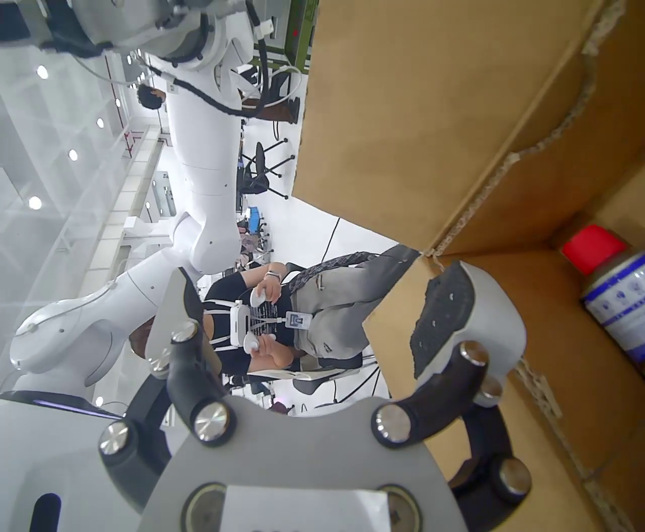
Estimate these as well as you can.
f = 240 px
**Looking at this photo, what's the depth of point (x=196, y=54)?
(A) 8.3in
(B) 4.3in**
A

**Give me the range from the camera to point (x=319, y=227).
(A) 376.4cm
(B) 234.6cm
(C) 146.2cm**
B

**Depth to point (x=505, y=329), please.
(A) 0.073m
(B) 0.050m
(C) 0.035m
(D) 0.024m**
A

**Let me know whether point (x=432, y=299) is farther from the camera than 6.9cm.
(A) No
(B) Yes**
B

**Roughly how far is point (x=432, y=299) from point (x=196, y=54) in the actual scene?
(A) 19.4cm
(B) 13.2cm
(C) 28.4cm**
C

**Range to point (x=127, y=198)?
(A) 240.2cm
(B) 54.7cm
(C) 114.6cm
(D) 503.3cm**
D

